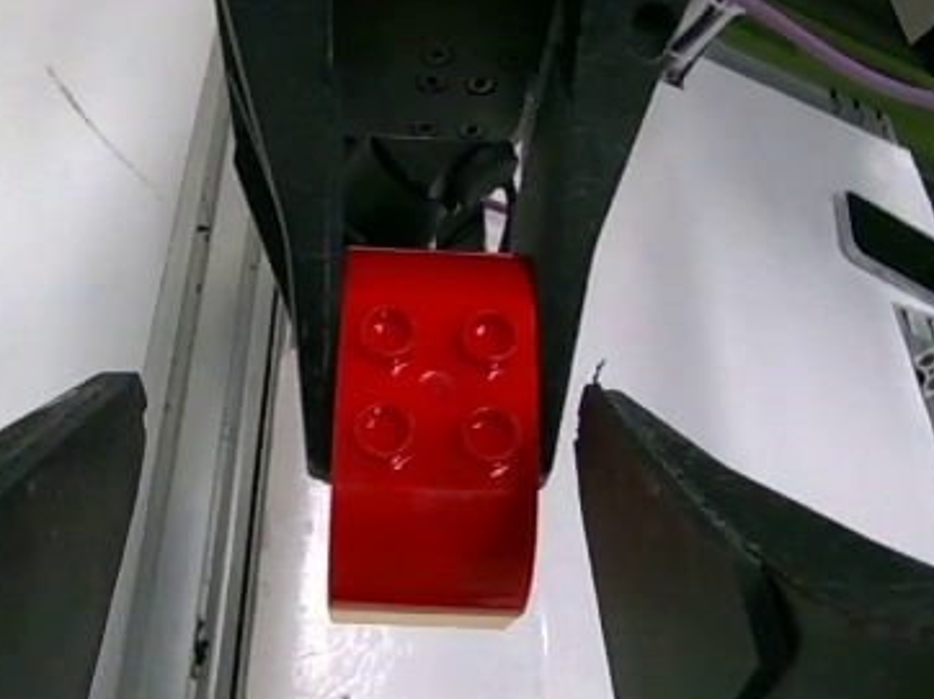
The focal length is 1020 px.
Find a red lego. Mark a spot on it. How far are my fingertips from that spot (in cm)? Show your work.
Where the fingertips would meet: pixel (353, 406), depth ≈ 14.9 cm
Red lego: pixel (437, 336), depth ≈ 16.3 cm
Forward = object depth − fingertip depth = 16.3 − 14.9 = 1.4 cm
Right of the fingertips ≈ 1.3 cm
Down from the fingertips ≈ -1.0 cm
Straight-line distance = √(forward² + right² + down²) = √(1.4² + 1.3² + (-1.0)²) = 2.2 cm
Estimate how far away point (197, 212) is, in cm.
55.5
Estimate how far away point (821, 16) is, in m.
3.09
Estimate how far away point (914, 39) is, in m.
3.25
